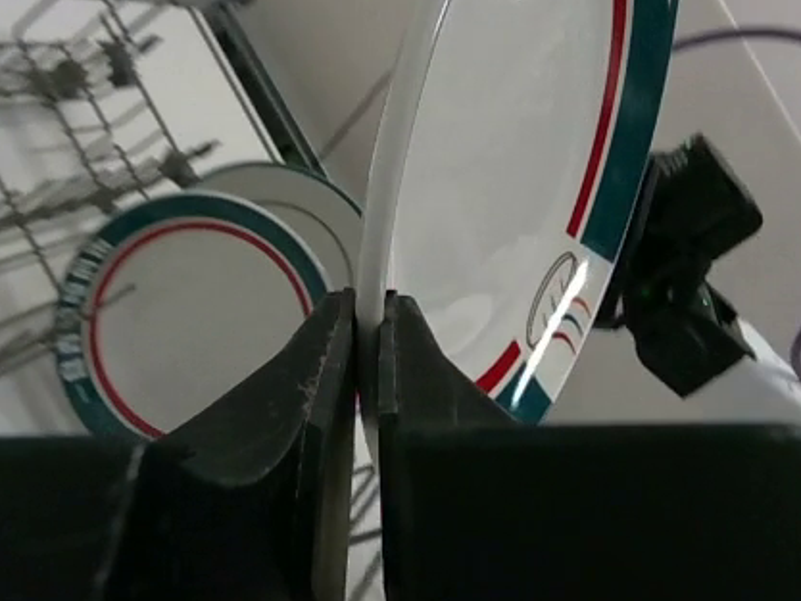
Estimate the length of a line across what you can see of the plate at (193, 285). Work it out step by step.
Real span ≈ 18.8 cm
Opposite edges: (63, 383), (281, 222)
Apparent span = √((281 − 63)² + (383 − 222)²) = 271 px
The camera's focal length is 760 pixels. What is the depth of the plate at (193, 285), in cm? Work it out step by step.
Depth = focal length × real span ÷ apparent span = 760 × 18.8 ÷ 271 = 52.7 cm
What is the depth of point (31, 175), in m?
0.614
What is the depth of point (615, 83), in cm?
26.6
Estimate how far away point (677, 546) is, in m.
0.031
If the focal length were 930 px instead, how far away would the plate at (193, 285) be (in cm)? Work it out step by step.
Depth = focal length × real span ÷ apparent span = 930 × 18.8 ÷ 271 = 64.5 cm
